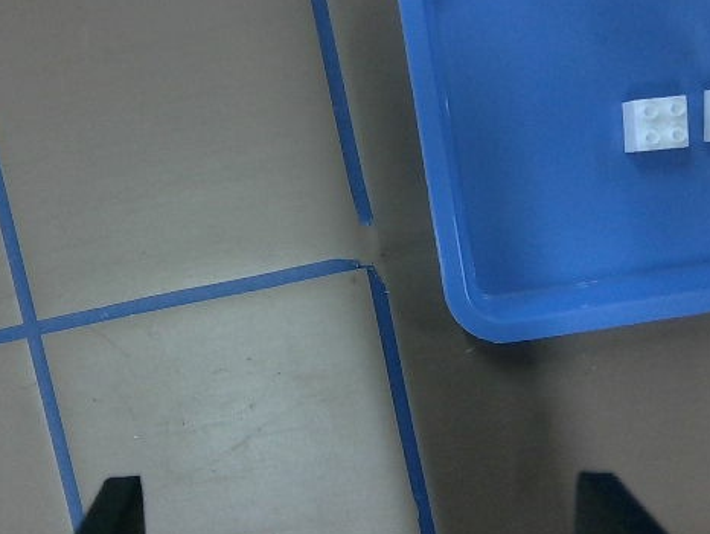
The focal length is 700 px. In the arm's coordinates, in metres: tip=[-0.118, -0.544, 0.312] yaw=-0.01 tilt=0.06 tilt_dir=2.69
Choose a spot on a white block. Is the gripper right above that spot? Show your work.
White block: pixel (655, 122)
Where the gripper would land: (353, 276)
Gap right in the picture: about 0.187 m
Gap up in the picture: about 0.098 m
Picture right, in the arm's axes = (cos(yaw), sin(yaw)) = (cos(-0.01), sin(-0.01)) = (1.000, -0.010)
Picture up, in the arm's axes = (-sin(yaw), cos(yaw)) = (0.010, 1.000)
Move = gap right * picture right + gap up * picture up = 0.187 * (1.000, -0.010) + 0.098 * (0.010, 1.000) = (0.188, 0.096) m
New position = tip + move = (-0.118, -0.544) + (0.188, 0.096) = (0.070, -0.448) m
Distance to move = sqrt(0.188^2 + 0.096^2) = 0.211 m
Lined up (within 0.02 m)? 0.211 >= 0.02, so no
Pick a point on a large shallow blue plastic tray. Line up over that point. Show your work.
Large shallow blue plastic tray: pixel (556, 8)
Where the gripper would land: (353, 276)
Gap right in the picture: about 0.131 m
Gap up in the picture: about 0.173 m
Picture right, in the arm's axes = (cos(yaw), sin(yaw)) = (cos(-0.01), sin(-0.01)) = (1.000, -0.010)
Picture up, in the arm's axes = (-sin(yaw), cos(yaw)) = (0.010, 1.000)
Move = gap right * picture right + gap up * picture up = 0.131 * (1.000, -0.010) + 0.173 * (0.010, 1.000) = (0.133, 0.172) m
New position = tip + move = (-0.118, -0.544) + (0.133, 0.172) = (0.015, -0.372) m
Distance to move = sqrt(0.133^2 + 0.172^2) = 0.217 m
Already lined up (within 0.02 m)? 0.217 >= 0.02, so no
